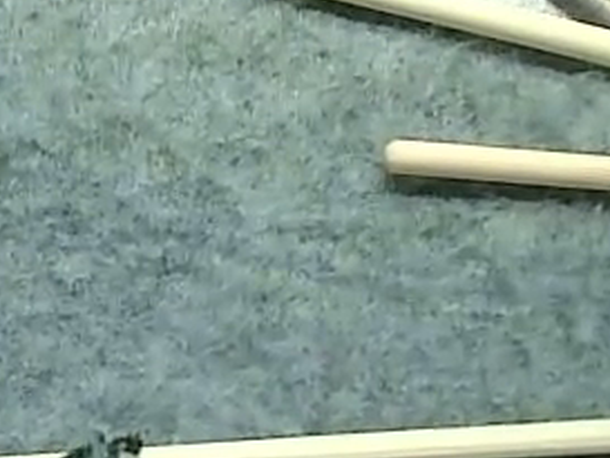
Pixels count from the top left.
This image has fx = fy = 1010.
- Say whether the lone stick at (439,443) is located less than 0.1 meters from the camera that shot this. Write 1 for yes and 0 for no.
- 0
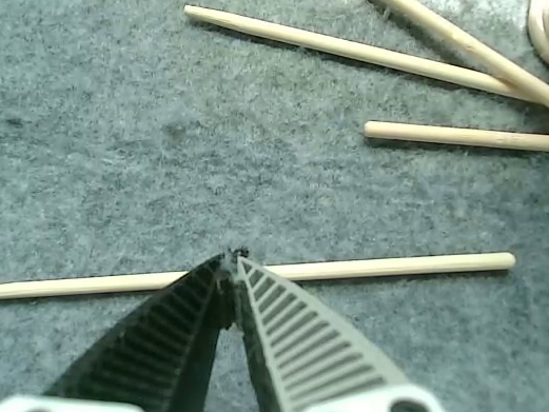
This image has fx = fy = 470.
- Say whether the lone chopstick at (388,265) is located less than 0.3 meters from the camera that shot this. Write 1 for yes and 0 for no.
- 1
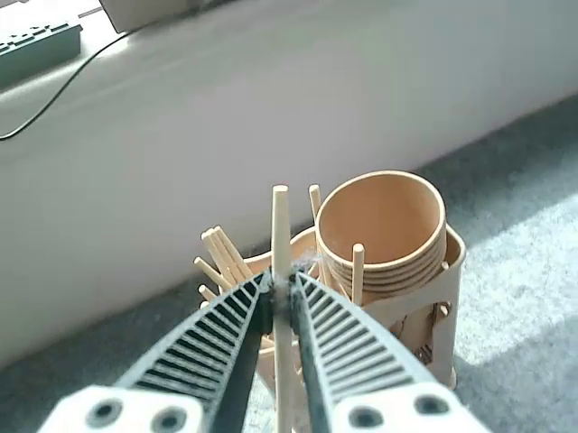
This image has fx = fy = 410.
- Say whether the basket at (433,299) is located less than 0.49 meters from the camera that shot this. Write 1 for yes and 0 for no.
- 1
